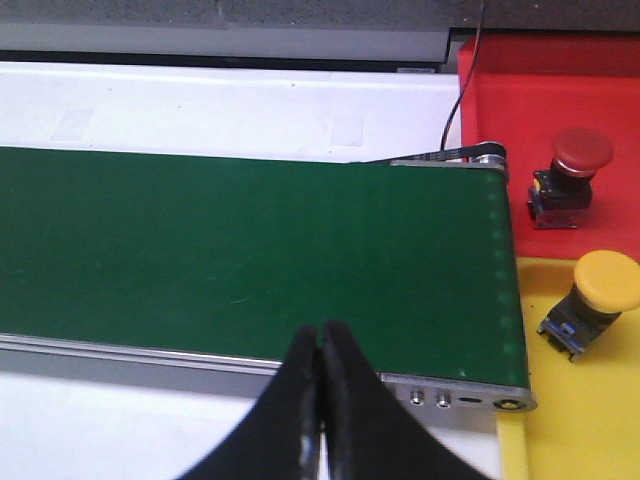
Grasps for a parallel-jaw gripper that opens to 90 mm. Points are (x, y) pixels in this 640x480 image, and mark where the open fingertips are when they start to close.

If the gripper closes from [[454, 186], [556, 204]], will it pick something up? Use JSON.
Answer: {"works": false, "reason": "finger_hits_object"}

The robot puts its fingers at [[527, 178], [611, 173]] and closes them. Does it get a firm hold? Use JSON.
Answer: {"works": true}

